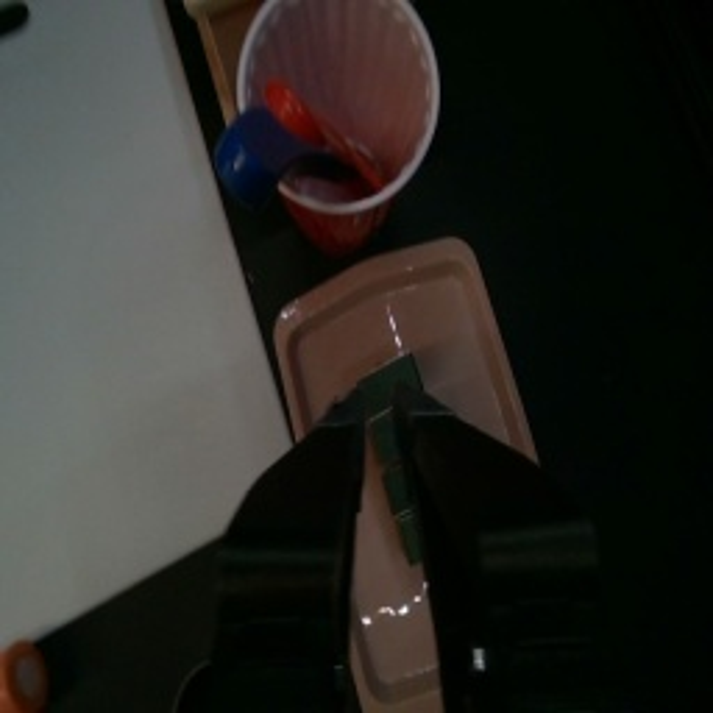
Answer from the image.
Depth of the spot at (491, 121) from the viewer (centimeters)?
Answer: 32.5
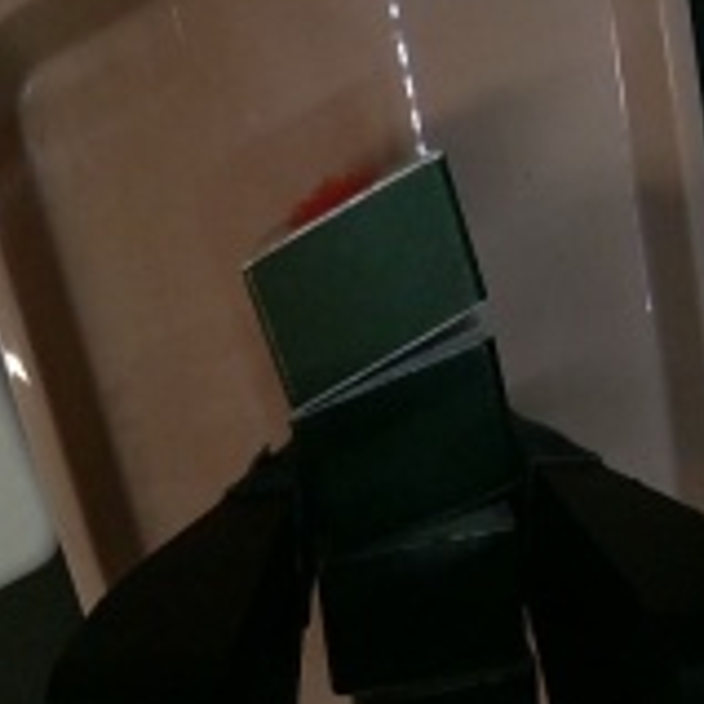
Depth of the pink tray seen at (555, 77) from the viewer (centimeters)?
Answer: 15.5
